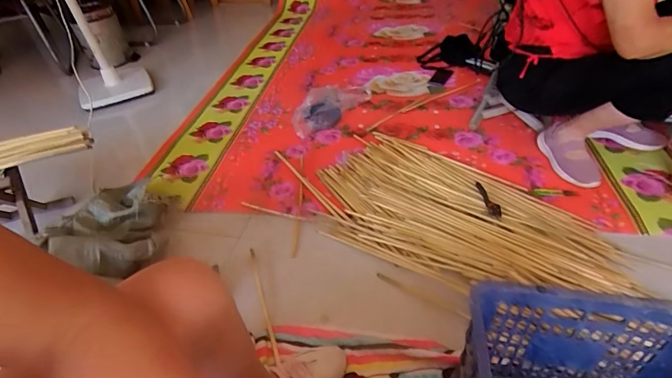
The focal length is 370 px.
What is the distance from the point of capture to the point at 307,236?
1.038 meters

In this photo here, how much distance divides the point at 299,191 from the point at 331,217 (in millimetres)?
157

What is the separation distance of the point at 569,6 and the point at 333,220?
80.6cm

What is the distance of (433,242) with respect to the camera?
947 mm

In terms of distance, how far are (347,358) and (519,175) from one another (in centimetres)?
76.9

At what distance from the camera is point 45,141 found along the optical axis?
982 millimetres

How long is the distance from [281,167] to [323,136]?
231 mm

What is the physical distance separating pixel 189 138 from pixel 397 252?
3.191 feet

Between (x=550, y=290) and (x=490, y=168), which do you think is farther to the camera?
(x=490, y=168)

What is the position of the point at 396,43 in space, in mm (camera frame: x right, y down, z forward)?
(320, -766, 1953)

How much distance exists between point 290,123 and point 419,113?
1.730 ft

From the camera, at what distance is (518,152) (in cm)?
128.4

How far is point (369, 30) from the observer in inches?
92.50

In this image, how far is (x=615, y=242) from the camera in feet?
3.018

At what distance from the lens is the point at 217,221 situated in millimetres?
1132

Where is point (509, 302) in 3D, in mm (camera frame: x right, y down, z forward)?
(261, 171, 556)

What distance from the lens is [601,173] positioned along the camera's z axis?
1071mm

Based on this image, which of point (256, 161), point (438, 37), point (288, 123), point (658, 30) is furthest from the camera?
point (438, 37)

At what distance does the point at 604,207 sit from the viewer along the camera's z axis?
1.015 meters

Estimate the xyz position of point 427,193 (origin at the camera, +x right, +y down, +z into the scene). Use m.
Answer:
(0.265, 0.014, 1.072)

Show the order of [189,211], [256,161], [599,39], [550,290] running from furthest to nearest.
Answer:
1. [256,161]
2. [189,211]
3. [599,39]
4. [550,290]

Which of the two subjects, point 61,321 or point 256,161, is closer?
point 61,321

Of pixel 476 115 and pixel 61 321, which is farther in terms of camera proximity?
pixel 476 115
